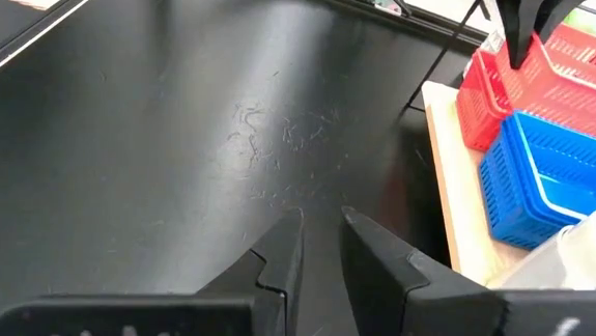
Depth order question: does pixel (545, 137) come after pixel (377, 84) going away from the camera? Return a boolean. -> false
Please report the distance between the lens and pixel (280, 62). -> 45.5 centimeters
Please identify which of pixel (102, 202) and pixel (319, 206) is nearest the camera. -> pixel (102, 202)
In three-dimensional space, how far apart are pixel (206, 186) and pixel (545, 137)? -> 32.7 centimeters
